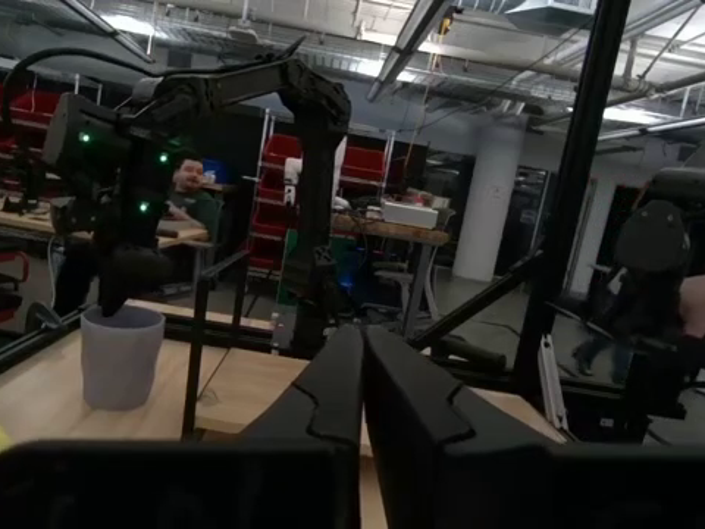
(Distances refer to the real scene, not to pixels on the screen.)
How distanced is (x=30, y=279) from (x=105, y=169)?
3.065m

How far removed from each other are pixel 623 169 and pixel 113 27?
15.775 ft

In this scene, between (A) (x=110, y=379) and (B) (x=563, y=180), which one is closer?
(A) (x=110, y=379)

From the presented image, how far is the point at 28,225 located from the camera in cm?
185.7

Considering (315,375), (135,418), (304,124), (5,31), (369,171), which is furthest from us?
(5,31)

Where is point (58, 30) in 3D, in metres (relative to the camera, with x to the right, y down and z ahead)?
(-2.735, -2.176, 4.232)

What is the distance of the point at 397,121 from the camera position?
15.174 ft

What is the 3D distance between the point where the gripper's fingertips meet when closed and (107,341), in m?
0.482

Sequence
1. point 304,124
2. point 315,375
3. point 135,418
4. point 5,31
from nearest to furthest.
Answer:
1. point 315,375
2. point 135,418
3. point 304,124
4. point 5,31

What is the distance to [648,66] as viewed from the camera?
3658mm

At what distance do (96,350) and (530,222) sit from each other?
15.129 feet

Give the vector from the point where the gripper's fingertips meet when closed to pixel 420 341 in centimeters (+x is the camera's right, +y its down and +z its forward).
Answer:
(10.8, 10.8, 68.6)

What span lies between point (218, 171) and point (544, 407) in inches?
137.08

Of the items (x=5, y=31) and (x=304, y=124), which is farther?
(x=5, y=31)

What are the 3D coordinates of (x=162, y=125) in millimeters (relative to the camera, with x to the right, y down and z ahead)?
(-206, -150, 503)

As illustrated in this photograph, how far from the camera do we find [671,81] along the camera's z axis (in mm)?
3733

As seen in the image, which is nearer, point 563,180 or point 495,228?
point 563,180

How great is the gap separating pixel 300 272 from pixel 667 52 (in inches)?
158.40

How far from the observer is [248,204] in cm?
374.5

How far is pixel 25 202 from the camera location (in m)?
2.129

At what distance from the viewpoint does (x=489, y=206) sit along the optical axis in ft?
15.141

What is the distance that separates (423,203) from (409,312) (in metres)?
0.678

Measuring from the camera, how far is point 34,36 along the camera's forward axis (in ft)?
13.705

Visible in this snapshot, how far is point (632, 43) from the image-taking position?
352.1 cm

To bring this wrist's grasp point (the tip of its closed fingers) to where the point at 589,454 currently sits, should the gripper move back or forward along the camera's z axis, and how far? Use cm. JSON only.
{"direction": "back", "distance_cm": 7.4}

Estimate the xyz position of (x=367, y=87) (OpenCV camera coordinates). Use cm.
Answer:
(14.0, -170.8, 462.0)

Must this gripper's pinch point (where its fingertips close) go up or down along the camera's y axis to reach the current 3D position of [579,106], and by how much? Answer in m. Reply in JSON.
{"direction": "up", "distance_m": 0.252}
